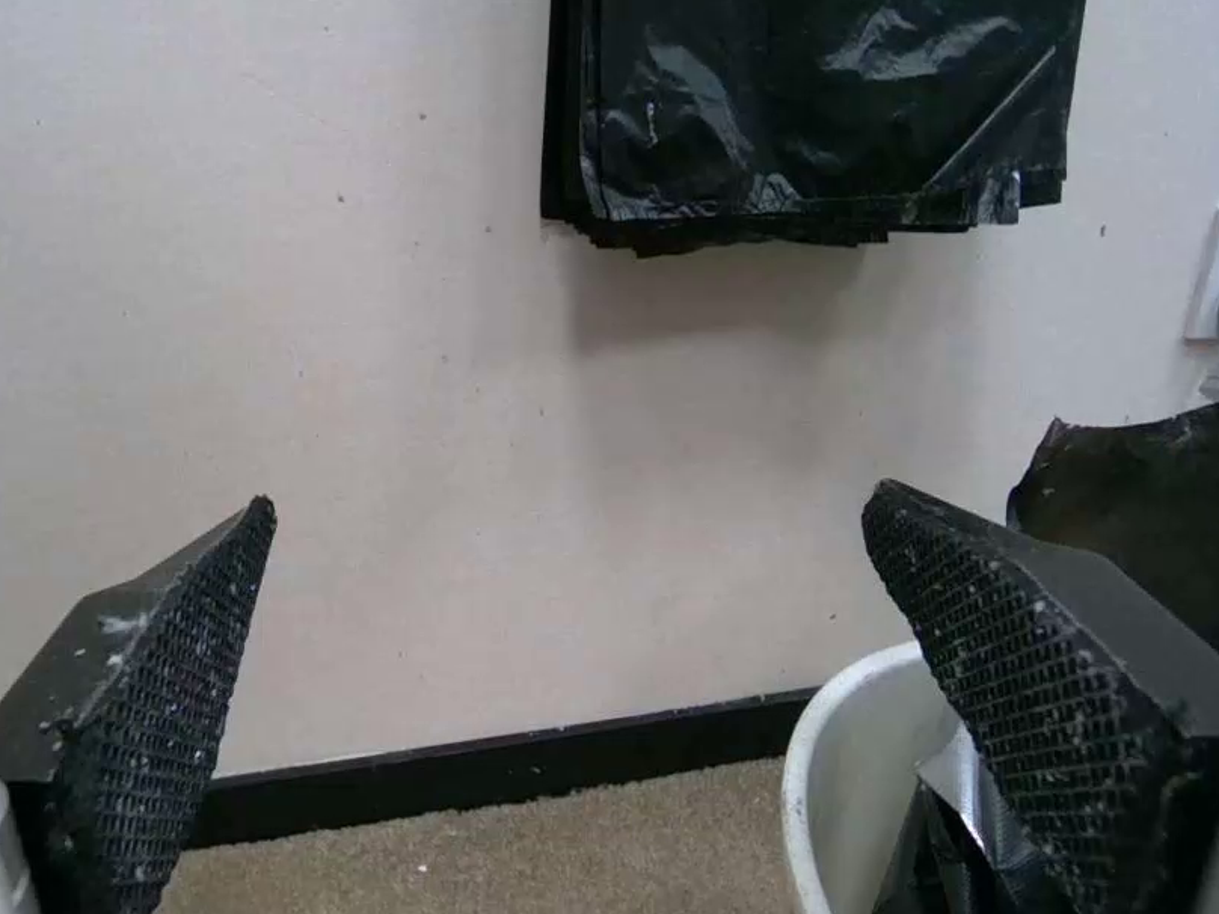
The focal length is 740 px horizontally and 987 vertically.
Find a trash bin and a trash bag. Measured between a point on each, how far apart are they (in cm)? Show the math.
Trash bin: at (881, 717), depth ≈ 36.8 cm
Trash bag: at (830, 71), depth ≈ 47.2 cm
Gap across the image ≈ 28.5 cm
Depth gap = 47.2 - 36.8 = 10.4 cm
Distance = √(gap across the image² + depth gap²) = √(28.5² + 10.4²) = 30.3 cm
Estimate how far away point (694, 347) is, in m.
0.61
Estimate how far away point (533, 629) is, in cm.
65.9
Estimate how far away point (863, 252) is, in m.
0.61
